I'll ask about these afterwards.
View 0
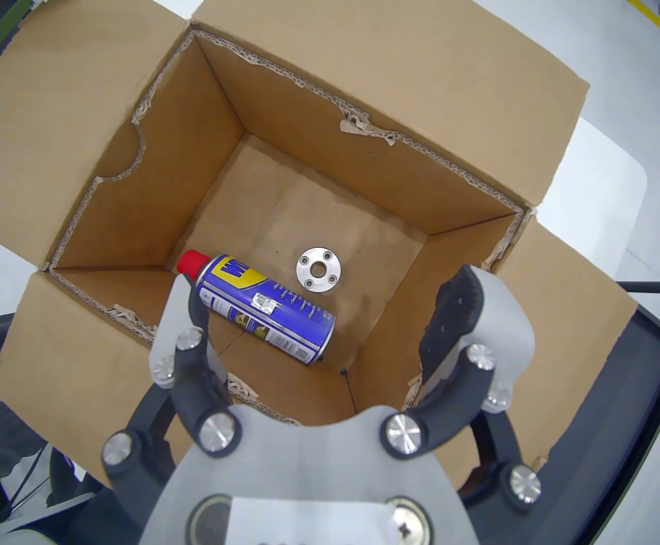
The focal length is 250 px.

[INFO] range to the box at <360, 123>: 18.6cm.
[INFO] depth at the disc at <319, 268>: 32.1cm.
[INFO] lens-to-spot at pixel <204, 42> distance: 18.5cm.
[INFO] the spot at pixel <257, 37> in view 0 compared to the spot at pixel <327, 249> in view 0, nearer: The spot at pixel <257, 37> in view 0.
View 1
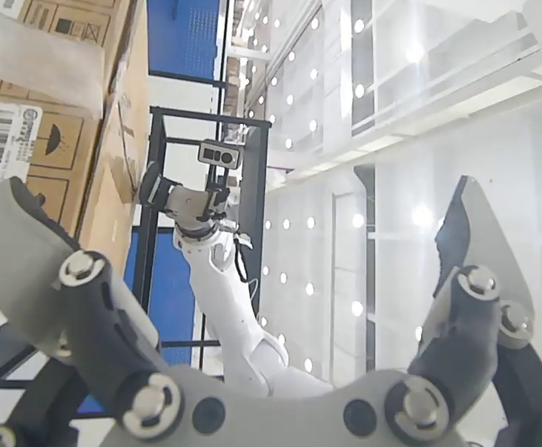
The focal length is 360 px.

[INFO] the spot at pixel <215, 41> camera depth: 334.3cm.
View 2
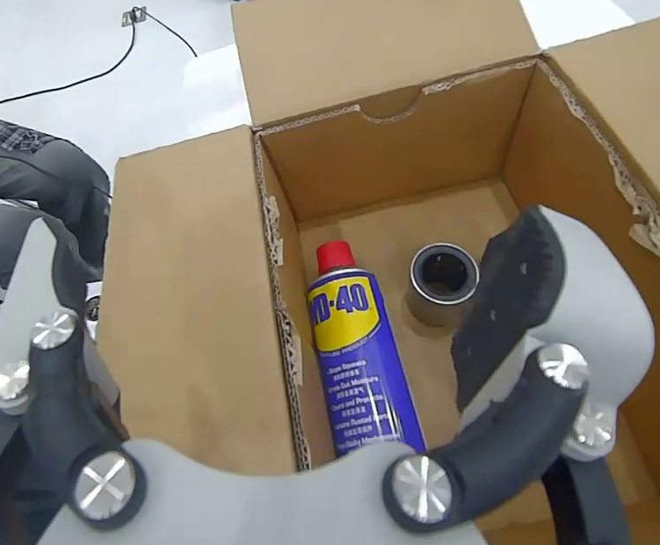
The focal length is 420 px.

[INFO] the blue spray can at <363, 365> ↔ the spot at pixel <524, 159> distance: 23.2cm.
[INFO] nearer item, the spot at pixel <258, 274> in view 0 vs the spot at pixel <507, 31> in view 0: The spot at pixel <507, 31> in view 0.
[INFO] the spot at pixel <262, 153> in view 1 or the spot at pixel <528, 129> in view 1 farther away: The spot at pixel <528, 129> in view 1.
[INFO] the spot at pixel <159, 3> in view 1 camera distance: 320.3cm.
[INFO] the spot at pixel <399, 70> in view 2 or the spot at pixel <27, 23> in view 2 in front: The spot at pixel <399, 70> in view 2.
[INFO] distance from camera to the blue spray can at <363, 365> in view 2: 33.3cm.
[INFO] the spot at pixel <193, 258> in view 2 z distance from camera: 27.8cm.
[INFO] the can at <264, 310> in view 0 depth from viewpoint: 26.5cm.
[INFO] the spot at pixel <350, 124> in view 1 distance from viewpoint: 564.8cm.
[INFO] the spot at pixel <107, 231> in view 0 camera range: 21.4cm.
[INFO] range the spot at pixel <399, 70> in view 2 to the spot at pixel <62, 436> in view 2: 32.5cm.
